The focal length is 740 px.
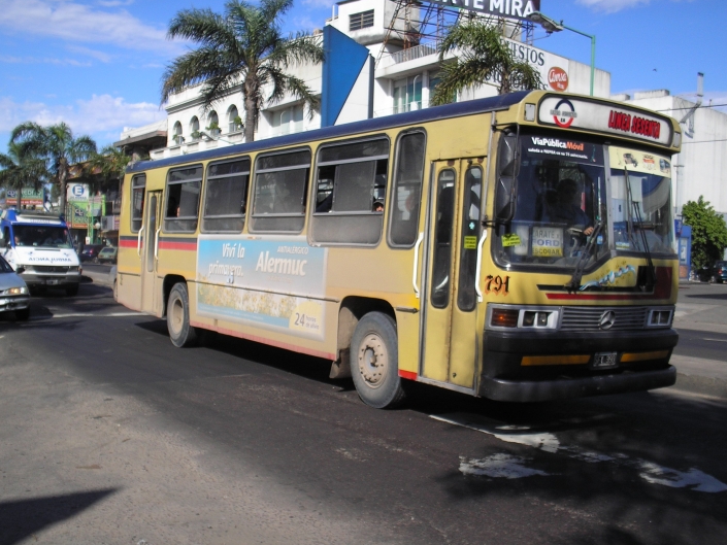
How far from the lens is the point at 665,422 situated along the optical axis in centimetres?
782

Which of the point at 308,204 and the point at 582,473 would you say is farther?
the point at 308,204

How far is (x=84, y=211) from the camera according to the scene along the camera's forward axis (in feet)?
234

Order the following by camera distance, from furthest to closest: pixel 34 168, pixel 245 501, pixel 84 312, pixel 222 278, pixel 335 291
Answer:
pixel 34 168
pixel 84 312
pixel 222 278
pixel 335 291
pixel 245 501

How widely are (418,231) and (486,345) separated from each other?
155cm

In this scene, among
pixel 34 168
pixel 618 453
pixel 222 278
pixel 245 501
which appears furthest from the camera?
pixel 34 168

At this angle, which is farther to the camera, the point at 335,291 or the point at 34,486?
the point at 335,291

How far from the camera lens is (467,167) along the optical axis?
22.8 feet

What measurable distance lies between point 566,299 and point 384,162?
2.60 meters

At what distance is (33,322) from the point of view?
1551cm

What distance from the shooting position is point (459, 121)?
23.2 ft

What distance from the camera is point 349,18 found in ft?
140

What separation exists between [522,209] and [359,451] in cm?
256

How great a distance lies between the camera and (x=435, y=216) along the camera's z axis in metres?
7.28

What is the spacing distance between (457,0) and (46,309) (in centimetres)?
2625

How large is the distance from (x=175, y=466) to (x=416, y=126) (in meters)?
4.06

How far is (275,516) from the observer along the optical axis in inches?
192

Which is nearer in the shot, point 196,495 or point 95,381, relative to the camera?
point 196,495

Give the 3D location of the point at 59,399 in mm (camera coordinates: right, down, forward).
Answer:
(-3417, 1425, 8300)

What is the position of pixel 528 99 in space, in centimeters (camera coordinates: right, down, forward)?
(144, -152, 651)

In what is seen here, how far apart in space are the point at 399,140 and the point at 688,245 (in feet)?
151

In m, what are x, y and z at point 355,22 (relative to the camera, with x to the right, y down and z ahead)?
(-0.47, -14.31, 42.36)

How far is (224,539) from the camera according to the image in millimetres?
4503
